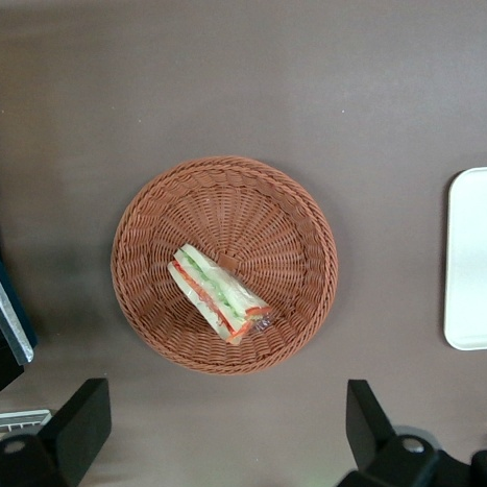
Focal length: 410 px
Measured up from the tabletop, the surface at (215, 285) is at 81 mm.
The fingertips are 412 mm off the tabletop.
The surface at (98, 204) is 0 mm above the tabletop.
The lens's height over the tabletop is 559 mm.
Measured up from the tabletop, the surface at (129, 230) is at 48 mm.
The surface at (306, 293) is 25 mm above the tabletop.
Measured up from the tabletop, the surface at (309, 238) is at 30 mm.
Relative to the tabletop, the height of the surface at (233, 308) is 108 mm.
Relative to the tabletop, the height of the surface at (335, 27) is 0 mm.
